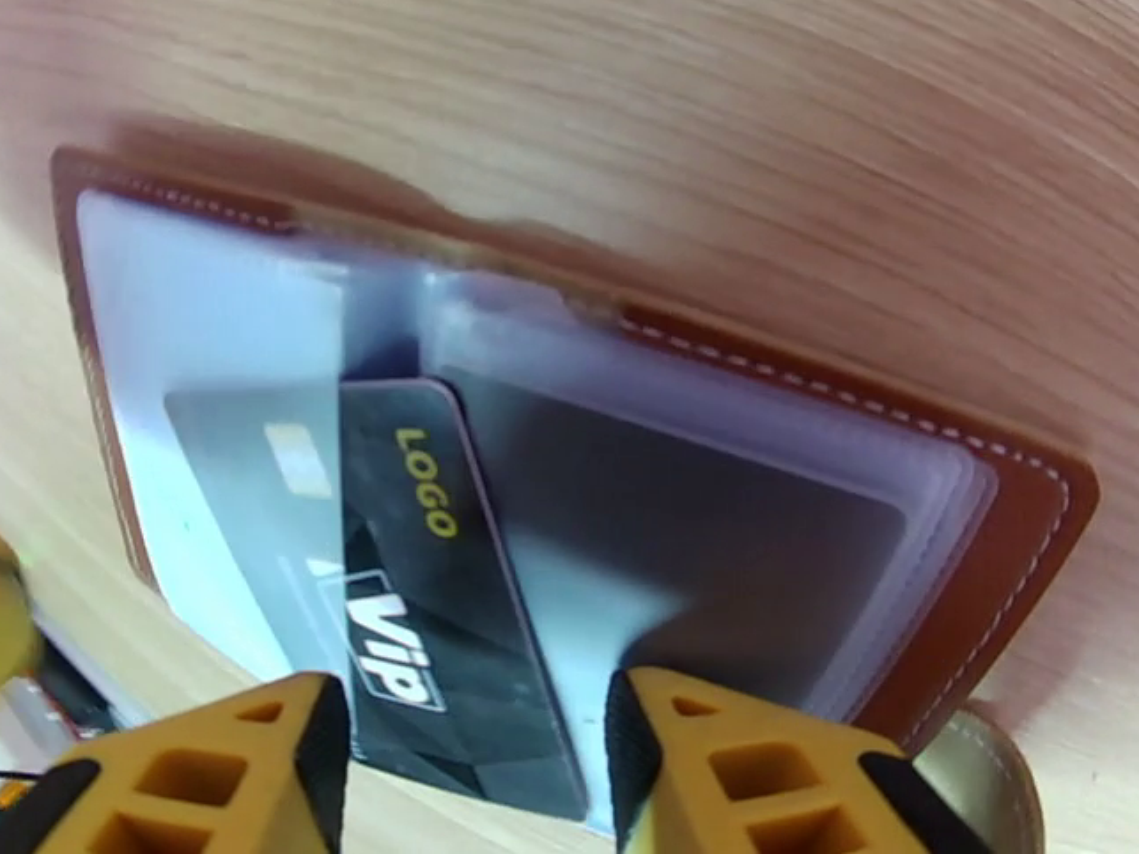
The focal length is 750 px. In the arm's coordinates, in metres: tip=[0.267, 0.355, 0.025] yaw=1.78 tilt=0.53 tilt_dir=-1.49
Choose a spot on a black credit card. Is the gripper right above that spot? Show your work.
Black credit card: at (383, 582)
Spot straight below the gripper: (516, 662)
Gap right in the image ≈ -0.021 m
Gap up in the image ≈ 0.007 m
Image right, in the arm's axes = (cos(yaw), sin(yaw)) = (cos(1.78), sin(1.78)) = (-0.208, 0.978)
Image up, in the arm's axes = (-sin(yaw), cos(yaw)) = (-0.978, -0.208)
Move = gap right × image right + gap up × image up = -0.021 × (-0.208, 0.978) + 0.007 × (-0.978, -0.208) = (-0.002, -0.022) m
New position = tip + move = (0.267, 0.355) + (-0.002, -0.022) = (0.265, 0.333) m
Distance to move = √((-0.002)² + (-0.022)²) = 0.022 m
Lined up (within 0.02 m)? 0.022 ≥ 0.02, so no
